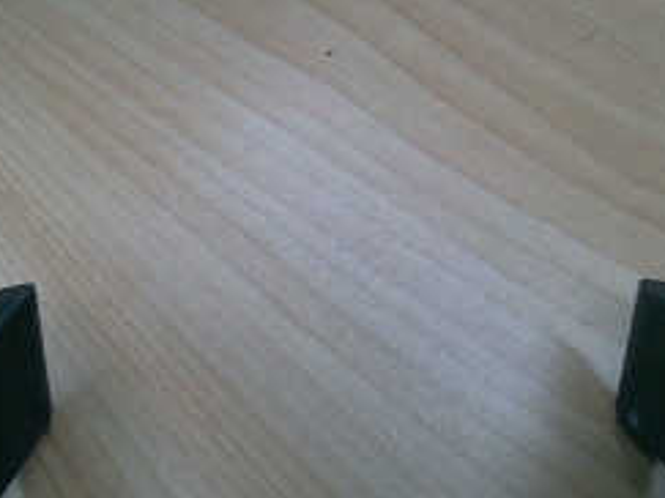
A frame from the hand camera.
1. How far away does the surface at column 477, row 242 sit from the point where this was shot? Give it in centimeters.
11.4
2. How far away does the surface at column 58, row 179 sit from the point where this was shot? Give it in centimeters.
11.3
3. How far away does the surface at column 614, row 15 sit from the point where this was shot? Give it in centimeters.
14.4
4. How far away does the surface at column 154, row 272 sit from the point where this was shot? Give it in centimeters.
10.6
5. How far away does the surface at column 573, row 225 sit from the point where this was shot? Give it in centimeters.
11.8
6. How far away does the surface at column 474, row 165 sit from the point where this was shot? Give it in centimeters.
12.2
